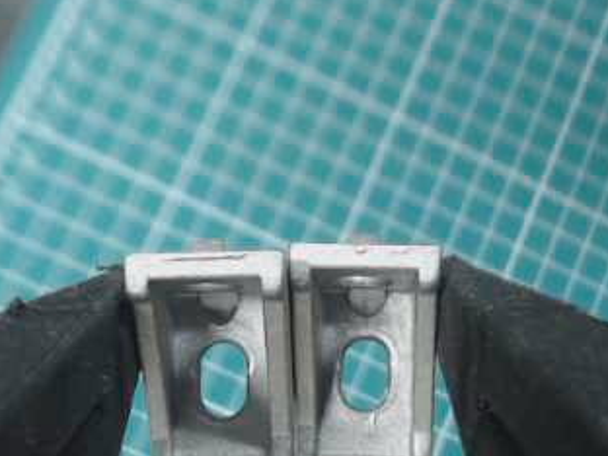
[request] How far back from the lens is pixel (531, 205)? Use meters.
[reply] 0.379 m
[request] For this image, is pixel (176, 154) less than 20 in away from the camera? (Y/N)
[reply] Y
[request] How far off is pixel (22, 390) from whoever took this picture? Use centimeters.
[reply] 10.6 cm
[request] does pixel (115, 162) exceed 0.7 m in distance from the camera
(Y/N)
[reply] N
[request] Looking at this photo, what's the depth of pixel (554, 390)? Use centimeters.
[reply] 10.7 cm
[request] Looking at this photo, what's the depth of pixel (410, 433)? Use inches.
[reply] 6.0 in
